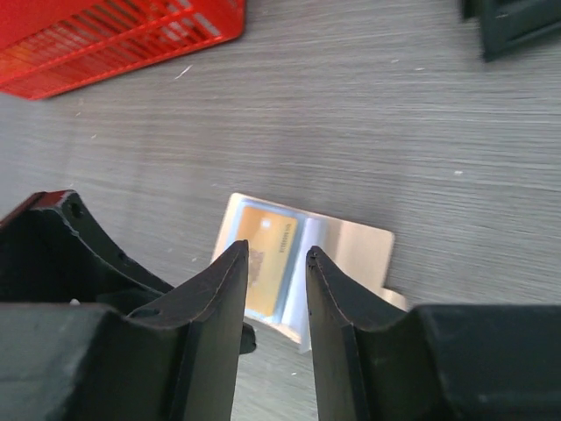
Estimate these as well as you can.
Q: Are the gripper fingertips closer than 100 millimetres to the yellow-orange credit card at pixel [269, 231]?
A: nope
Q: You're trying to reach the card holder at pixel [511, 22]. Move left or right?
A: The lateral correction needed for the card holder at pixel [511, 22] is to the right.
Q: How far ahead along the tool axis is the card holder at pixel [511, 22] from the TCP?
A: The approach depth from the fingertips to the card holder at pixel [511, 22] is about 141 millimetres.
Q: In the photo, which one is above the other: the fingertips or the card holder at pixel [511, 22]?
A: The card holder at pixel [511, 22] appears above the fingertips in the photo.
